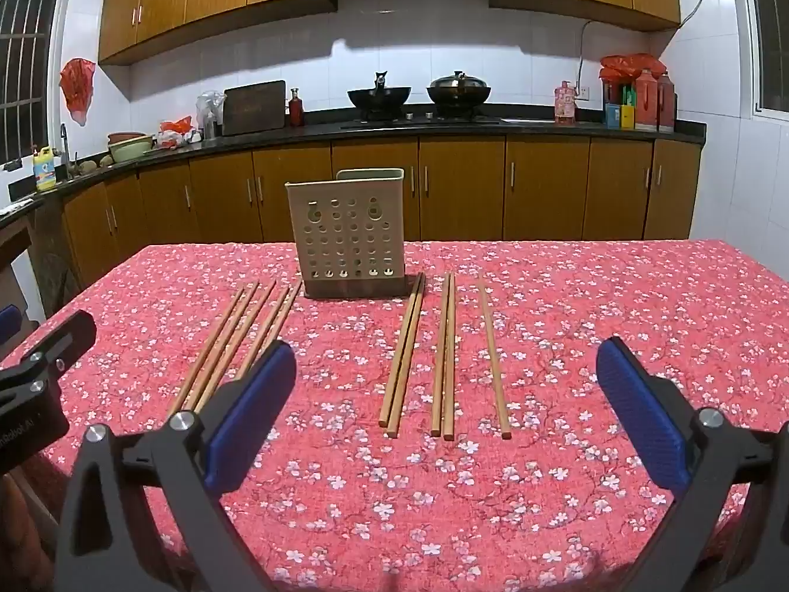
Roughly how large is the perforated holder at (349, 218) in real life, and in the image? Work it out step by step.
Actual span: about 15.9 cm
Edge pixels: (344, 170), (352, 297)
Span in pixels = sqrt((352 - 344)^2 + (297 - 170)^2) = 127 px
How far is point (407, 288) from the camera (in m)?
0.455
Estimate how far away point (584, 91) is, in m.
2.039
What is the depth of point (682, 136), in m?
1.620
